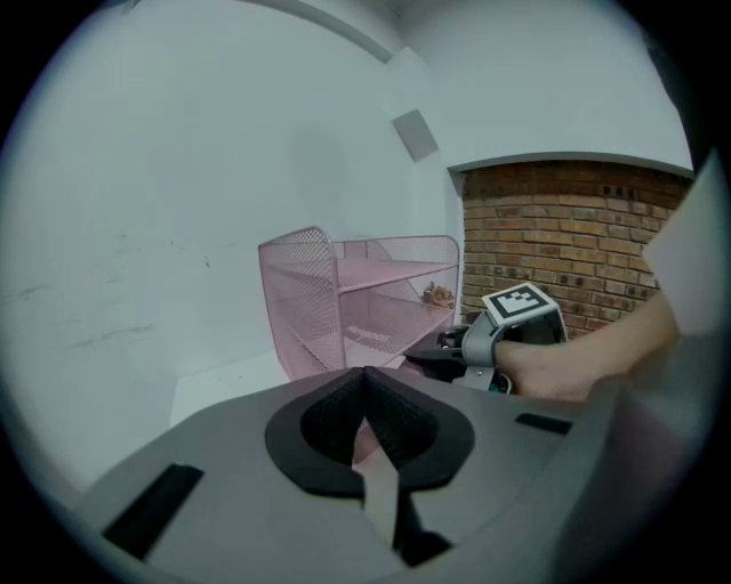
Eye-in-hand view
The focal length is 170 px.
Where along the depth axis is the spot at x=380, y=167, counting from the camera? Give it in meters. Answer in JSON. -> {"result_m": 0.591}
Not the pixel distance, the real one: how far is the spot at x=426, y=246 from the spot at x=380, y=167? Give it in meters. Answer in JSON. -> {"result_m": 0.507}
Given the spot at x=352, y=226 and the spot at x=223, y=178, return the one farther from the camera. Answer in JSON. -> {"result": "spot at x=352, y=226"}
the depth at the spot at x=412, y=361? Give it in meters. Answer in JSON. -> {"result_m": 0.210}
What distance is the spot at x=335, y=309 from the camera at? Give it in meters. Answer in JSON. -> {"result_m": 0.115}
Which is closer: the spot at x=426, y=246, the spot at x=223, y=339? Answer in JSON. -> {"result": "spot at x=426, y=246"}
